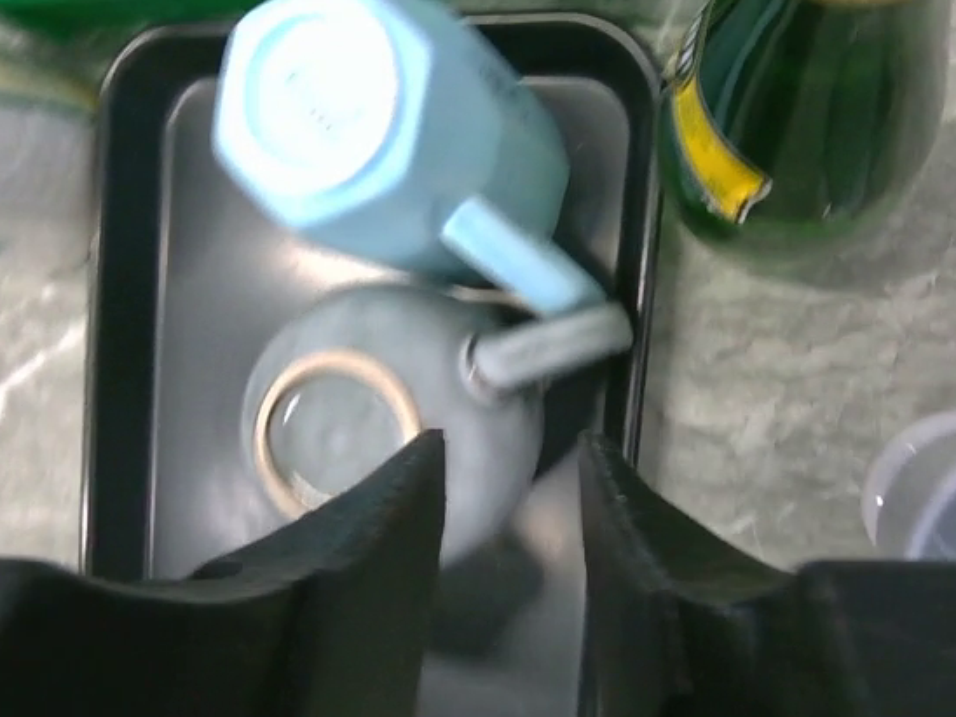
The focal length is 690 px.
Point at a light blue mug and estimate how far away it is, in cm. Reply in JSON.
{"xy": [375, 126], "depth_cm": 16.3}
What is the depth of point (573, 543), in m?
0.270
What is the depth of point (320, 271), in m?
0.292
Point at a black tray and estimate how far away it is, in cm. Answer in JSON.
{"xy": [201, 278], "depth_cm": 30.8}
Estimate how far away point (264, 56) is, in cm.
16.9
